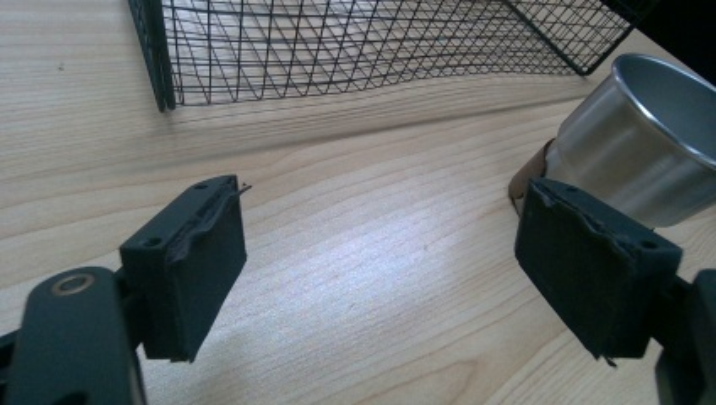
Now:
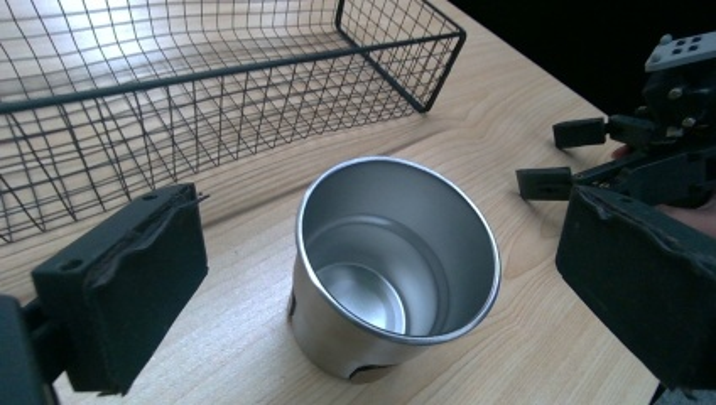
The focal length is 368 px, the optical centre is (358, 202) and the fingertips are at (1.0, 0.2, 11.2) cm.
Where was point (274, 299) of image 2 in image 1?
[496, 185]
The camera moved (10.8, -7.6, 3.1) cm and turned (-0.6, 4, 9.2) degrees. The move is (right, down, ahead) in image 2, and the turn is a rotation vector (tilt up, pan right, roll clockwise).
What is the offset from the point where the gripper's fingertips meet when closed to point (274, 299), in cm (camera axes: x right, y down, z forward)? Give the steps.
Same point in image 1: (496, 185)
Lens distortion: small
With the camera's turn undone = (496, 185) rotated by (0.6, -4, -9.2) degrees = (463, 162)
Shift in x = 463 − 274 = 189 px
Pixels from centre = 463 − 358 = 105 px
Depth = (focal length × move right − pixels from centre × move ahead) ÷ shift = (368 × 10.8 − 105 × 3.1) ÷ 189 = (3974.4 − 325.5) ÷ 189 = 3648.9 ÷ 189 = 19.3 cm
Right of the camera = (x − centre x) × depth ÷ focal length = (274 − 358) × 19.3 ÷ 368 = -4.4 cm
Down from the camera = (y − centre y) × depth ÷ focal length = (299 − 202) × 19.3 ÷ 368 = 5.1 cm
From the fingertips = (right, down, depth) − fingertips = (-4.4, 5.1, 19.3) − (1.0, 0.2, 11.2) = (-5.4, 4.9, 8.1) cm
Between the fingers? no
